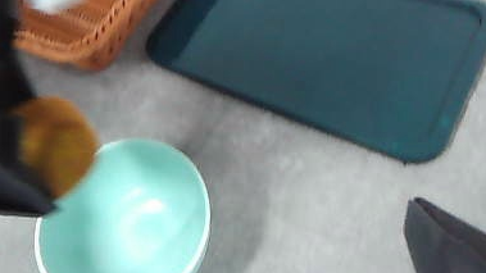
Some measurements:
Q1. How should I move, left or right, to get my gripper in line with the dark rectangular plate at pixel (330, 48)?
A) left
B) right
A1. B) right

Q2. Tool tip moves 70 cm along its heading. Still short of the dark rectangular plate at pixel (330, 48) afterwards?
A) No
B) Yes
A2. A) No

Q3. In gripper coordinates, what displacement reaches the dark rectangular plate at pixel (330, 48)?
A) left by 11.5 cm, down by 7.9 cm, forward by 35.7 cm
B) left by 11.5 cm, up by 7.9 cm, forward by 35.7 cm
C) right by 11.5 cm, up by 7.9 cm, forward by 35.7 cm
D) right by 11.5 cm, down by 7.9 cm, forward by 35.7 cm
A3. D) right by 11.5 cm, down by 7.9 cm, forward by 35.7 cm

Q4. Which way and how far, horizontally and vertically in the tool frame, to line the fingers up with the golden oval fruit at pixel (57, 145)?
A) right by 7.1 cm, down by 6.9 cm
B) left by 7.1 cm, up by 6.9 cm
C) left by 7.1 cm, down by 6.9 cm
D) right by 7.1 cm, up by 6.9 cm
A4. C) left by 7.1 cm, down by 6.9 cm

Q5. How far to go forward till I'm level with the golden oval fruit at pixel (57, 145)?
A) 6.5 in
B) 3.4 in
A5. A) 6.5 in

